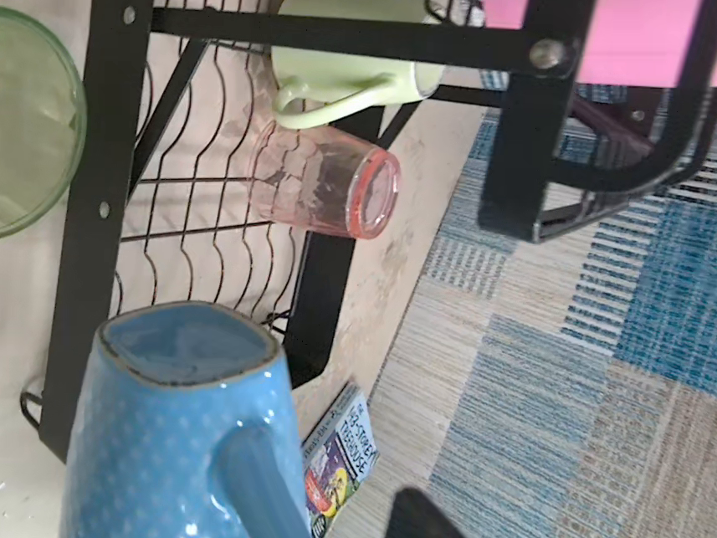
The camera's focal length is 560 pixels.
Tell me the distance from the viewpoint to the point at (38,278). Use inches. 12.1
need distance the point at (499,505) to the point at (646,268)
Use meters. 0.348
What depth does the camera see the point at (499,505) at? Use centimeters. 85.3
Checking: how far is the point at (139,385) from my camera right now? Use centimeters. 13.8
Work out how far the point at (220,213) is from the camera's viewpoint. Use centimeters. 41.7
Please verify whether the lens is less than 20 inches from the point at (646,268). No
